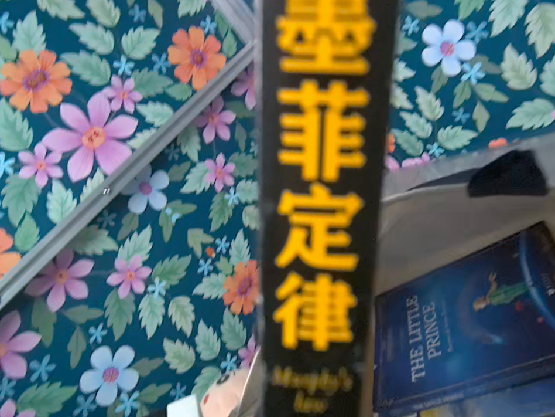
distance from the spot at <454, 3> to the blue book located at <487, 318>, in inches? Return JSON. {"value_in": 16.6}
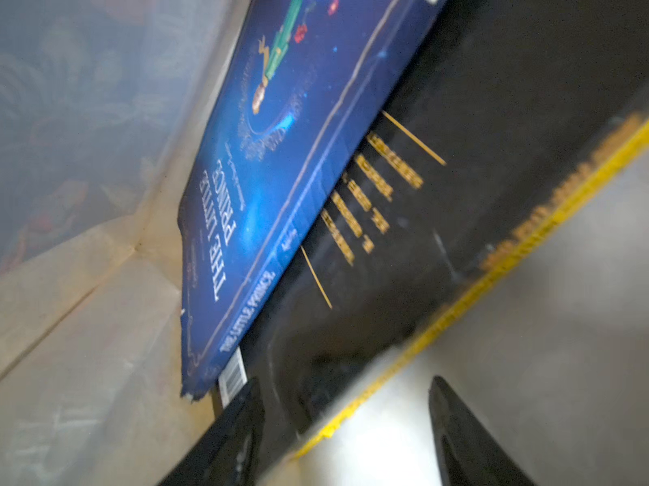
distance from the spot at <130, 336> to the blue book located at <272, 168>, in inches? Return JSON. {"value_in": 5.0}
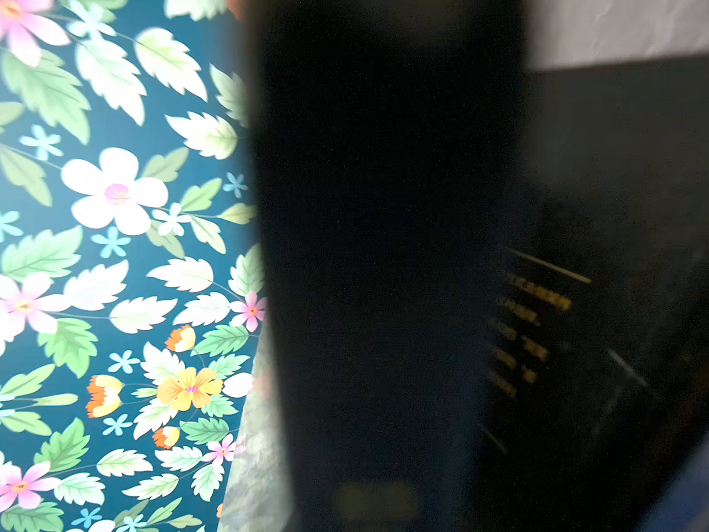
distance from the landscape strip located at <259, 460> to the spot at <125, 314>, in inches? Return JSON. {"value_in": 9.2}
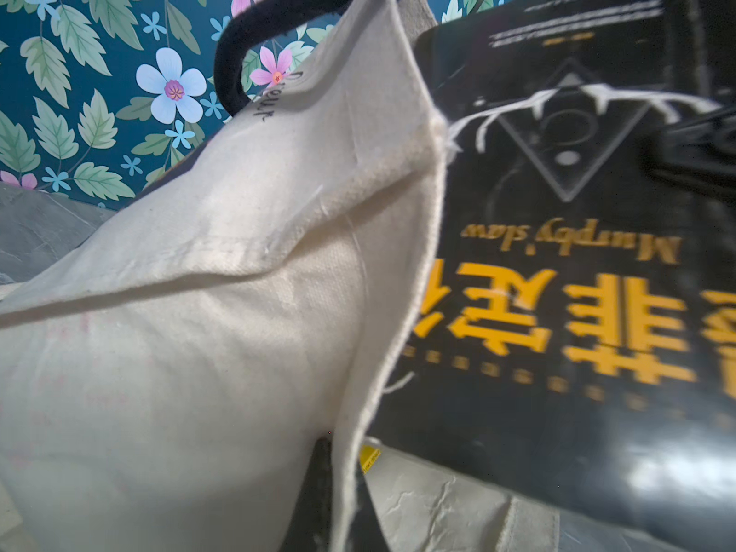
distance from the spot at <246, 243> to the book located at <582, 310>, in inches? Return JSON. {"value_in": 3.5}
